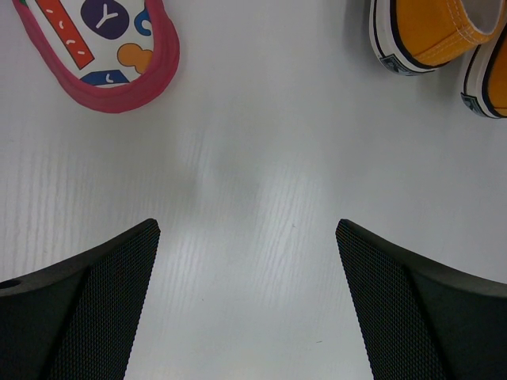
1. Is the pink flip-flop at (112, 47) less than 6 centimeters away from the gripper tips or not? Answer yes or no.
No
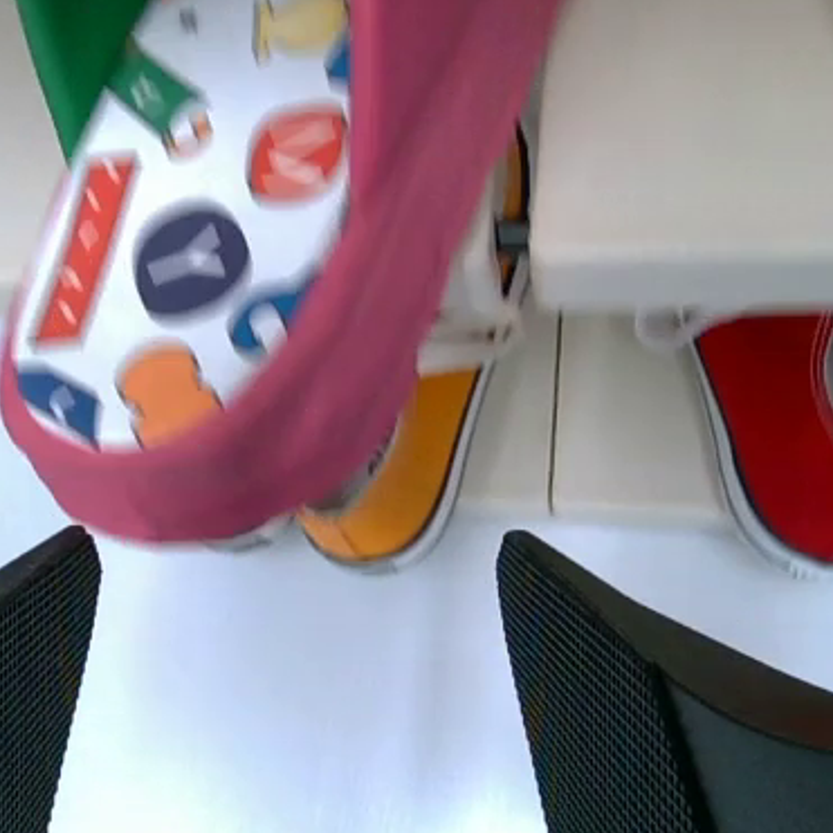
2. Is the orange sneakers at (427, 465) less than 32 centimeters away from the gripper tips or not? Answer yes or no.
Yes
